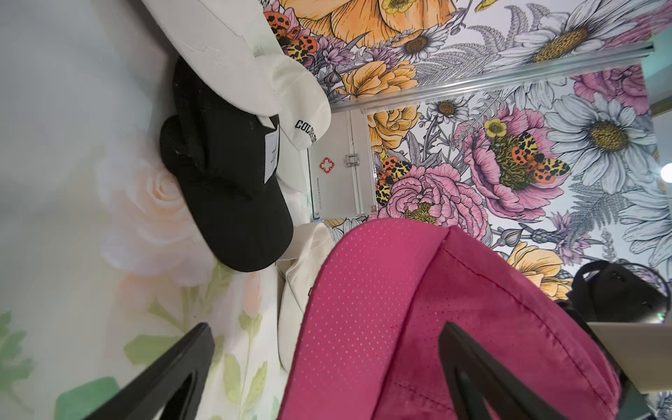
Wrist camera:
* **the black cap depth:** 181 mm
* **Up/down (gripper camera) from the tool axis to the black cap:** Up
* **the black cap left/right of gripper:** Left
